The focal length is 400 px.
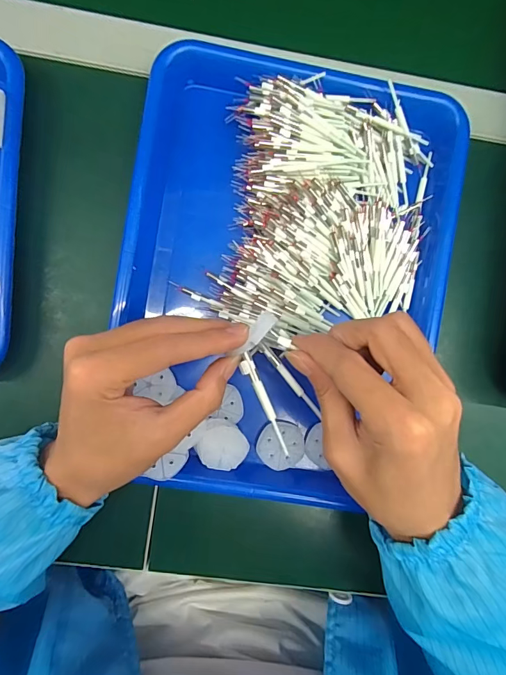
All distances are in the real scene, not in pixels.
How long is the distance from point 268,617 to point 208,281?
310 mm

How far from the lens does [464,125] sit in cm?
31.1

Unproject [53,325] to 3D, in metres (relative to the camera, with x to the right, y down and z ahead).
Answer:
(-0.160, -0.009, 0.320)

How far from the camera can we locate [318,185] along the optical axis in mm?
293

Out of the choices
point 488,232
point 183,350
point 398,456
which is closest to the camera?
point 398,456

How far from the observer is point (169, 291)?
0.319 metres

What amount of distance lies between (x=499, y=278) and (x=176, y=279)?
0.272 meters

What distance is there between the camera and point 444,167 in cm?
32.4

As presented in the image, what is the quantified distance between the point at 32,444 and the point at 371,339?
216 mm

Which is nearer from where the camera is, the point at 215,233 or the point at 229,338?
the point at 229,338

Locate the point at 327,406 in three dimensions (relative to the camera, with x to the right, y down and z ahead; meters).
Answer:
(0.042, 0.039, 0.224)

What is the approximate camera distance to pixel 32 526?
0.231 m

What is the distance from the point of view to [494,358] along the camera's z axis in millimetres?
345

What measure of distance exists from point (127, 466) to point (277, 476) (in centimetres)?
13.9

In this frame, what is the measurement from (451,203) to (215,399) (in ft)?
0.798

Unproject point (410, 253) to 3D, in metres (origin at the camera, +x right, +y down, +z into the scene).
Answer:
(0.125, -0.066, 0.317)

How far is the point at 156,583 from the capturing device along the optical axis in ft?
1.289

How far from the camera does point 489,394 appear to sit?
349 millimetres

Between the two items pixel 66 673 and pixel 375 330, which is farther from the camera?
pixel 66 673

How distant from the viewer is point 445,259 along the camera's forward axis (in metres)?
0.311

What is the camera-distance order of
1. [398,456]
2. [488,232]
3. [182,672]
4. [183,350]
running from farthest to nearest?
[488,232]
[182,672]
[183,350]
[398,456]

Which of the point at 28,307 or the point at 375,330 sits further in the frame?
the point at 28,307

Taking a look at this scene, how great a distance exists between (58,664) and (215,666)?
0.122m
